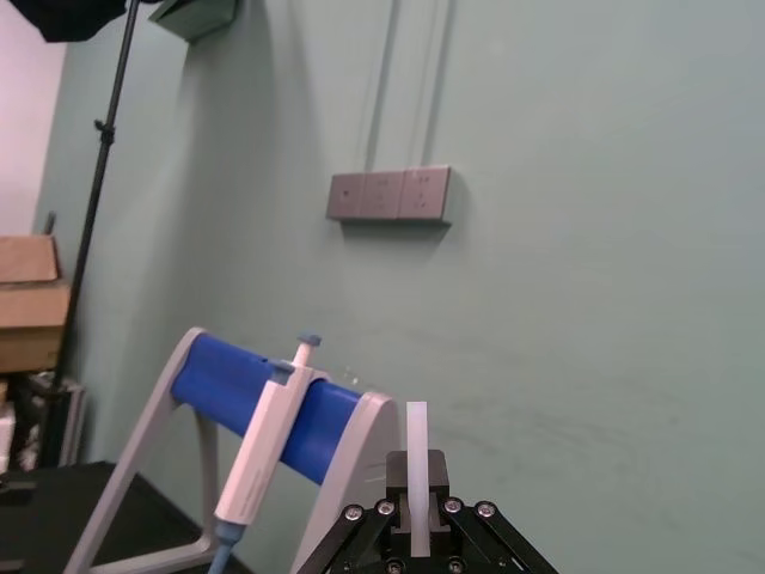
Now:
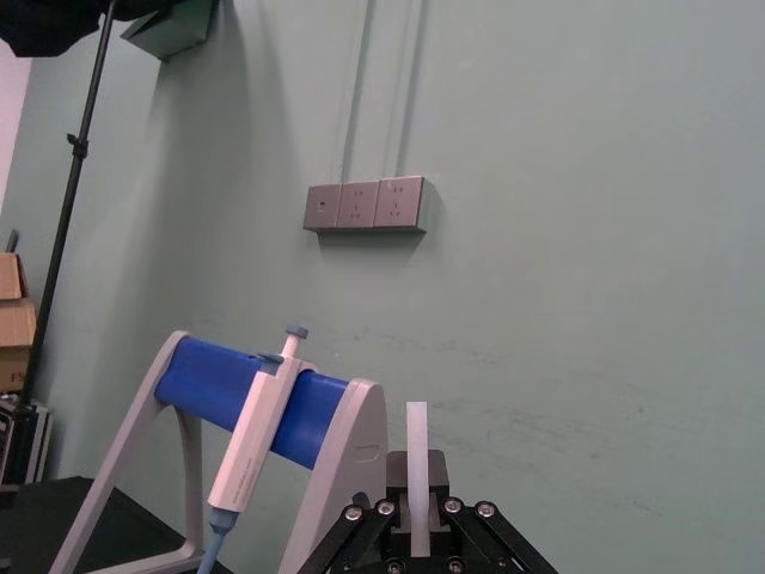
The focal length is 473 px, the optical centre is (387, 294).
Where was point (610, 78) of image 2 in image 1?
[654, 61]
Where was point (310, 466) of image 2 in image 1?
[319, 482]
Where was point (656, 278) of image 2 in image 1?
[697, 280]
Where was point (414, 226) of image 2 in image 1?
[439, 218]
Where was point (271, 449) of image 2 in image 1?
[281, 459]
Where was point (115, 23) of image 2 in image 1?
[141, 7]
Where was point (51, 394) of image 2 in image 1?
[86, 371]
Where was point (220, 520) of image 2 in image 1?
[227, 532]
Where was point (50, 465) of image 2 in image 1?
[84, 444]
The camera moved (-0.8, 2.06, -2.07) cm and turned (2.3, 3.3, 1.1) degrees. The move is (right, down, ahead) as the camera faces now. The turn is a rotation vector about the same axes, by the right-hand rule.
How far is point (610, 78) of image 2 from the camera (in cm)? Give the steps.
In image 1: (654, 61)
Lens distortion: small
Without the rotation = (654, 61) rotated by (-2.3, -3.3, -1.1) degrees = (611, 86)
Disparity in y = 86 - 78 = 8 px, too small to triangulate
Estimated depth ≈ 66.7 cm
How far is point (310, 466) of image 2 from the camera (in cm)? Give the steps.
In image 1: (319, 482)
Lens distortion: small
Without the rotation = (319, 482) rotated by (-2.3, -3.3, -1.1) degrees = (293, 508)
Disparity in y = 508 - 466 = 42 px
Pixels from centre = 508 - 294 = 214 px
Depth = (focal length × move down - pixels from centre × move ahead) / disparity = (473 × 2.06 - 214 × (-2.07)) / 42 = (974.38 - (-442.98)) / 42 = 1417.36 / 42 = 33.7 cm
